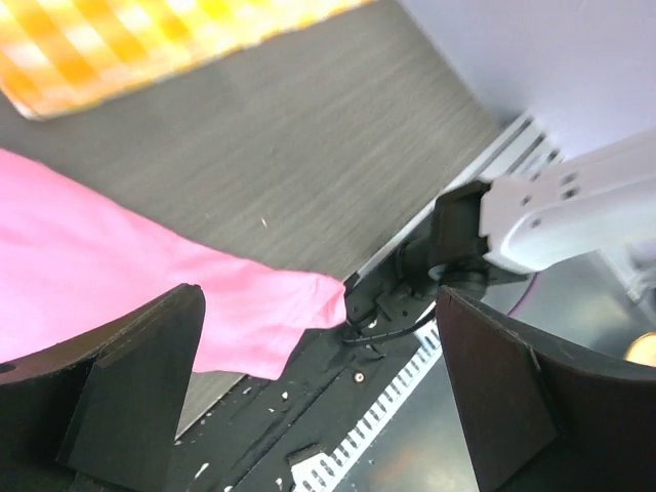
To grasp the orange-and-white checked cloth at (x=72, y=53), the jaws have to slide left.
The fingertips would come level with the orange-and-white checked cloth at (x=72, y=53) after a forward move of 0.28 meters.
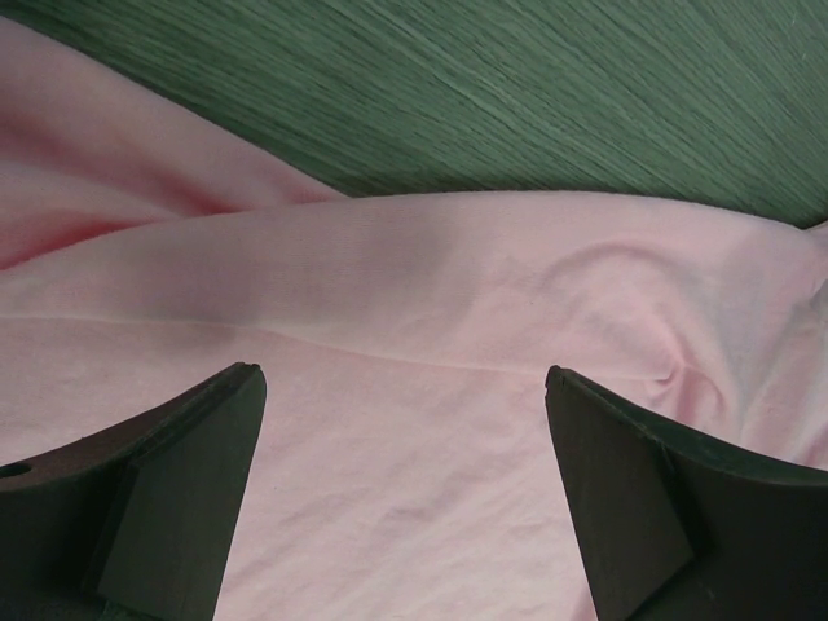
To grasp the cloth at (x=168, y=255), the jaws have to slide left.
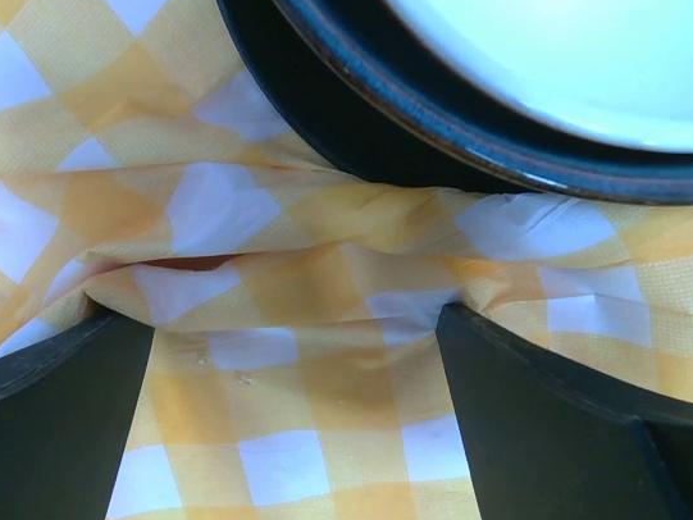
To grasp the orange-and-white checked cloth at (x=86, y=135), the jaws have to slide left.
